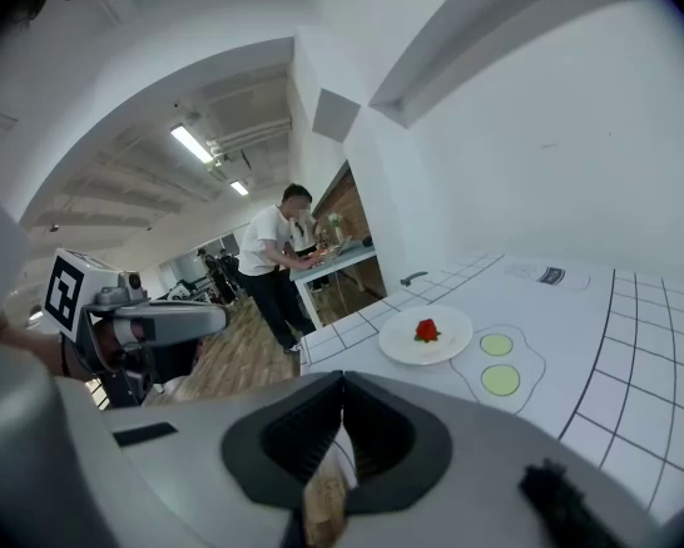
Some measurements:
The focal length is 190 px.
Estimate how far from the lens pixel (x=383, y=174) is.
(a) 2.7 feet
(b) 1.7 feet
a
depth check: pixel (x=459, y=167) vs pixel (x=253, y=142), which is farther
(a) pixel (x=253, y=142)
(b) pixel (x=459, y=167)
a
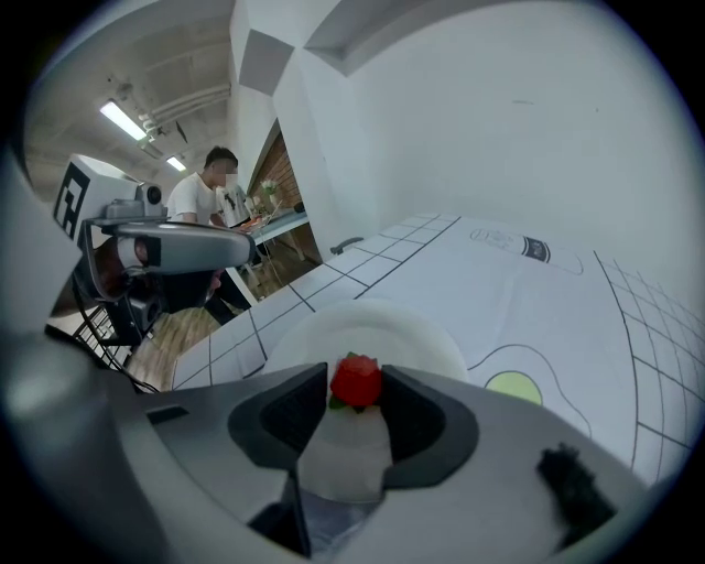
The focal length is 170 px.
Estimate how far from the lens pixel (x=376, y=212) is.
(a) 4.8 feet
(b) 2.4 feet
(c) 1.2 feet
b
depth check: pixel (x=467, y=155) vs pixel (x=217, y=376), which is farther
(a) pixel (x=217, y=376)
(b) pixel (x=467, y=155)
b
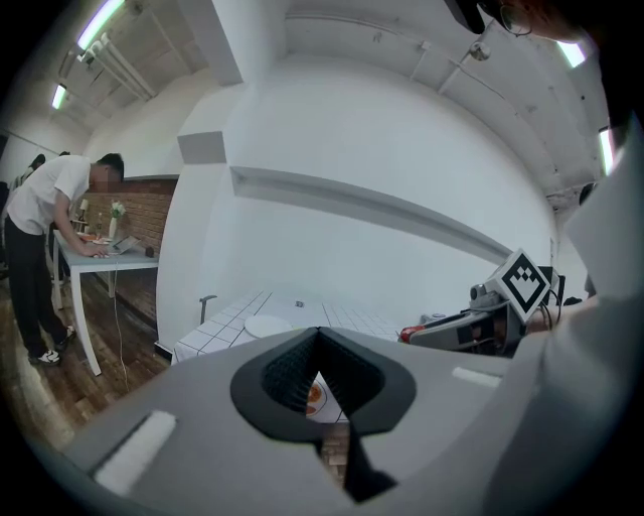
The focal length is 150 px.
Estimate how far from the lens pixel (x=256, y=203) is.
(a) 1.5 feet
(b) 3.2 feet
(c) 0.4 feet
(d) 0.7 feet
b
